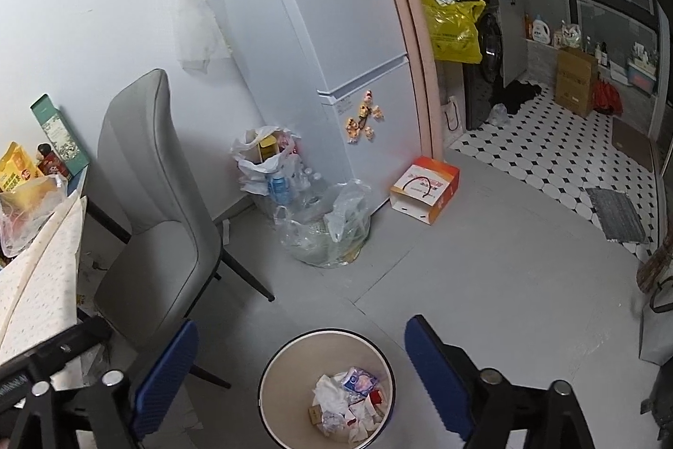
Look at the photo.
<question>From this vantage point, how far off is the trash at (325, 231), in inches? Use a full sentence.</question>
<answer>In camera coordinates, the trash at (325, 231) has a depth of 39.9 in.</answer>
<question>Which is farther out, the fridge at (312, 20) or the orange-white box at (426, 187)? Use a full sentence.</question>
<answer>Given the fridge at (312, 20) and the orange-white box at (426, 187), the farther one from the lens is the orange-white box.</answer>
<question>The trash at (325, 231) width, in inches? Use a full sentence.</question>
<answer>The breadth of the trash at (325, 231) is about 13.3 in.</answer>
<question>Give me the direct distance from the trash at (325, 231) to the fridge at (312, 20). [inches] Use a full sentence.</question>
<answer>Going straight from the trash at (325, 231) to the fridge at (312, 20) covers 27.5 in.</answer>
